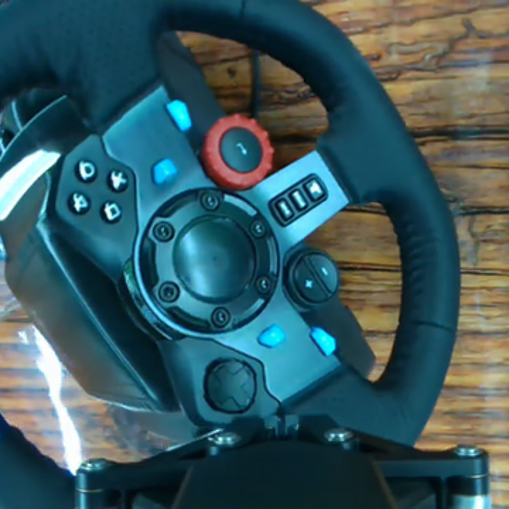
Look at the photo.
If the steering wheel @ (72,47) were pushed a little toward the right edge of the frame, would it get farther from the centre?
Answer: no
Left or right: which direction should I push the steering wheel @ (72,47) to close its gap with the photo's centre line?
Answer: right
